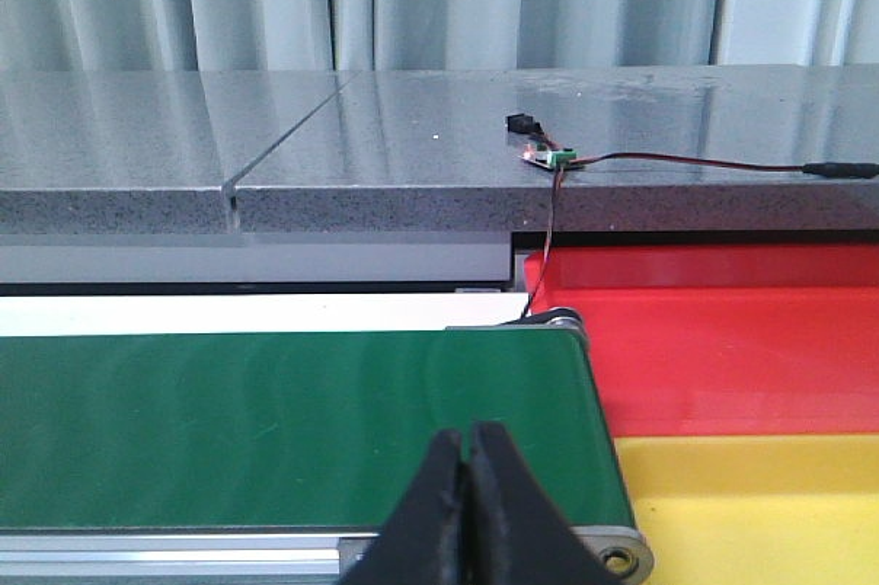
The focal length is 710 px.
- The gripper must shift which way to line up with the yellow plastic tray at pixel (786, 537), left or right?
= right
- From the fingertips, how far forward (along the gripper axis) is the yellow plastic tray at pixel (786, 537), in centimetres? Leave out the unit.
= 18.6
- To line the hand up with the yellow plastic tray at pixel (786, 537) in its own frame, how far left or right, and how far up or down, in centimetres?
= right 15.2; down 16.4
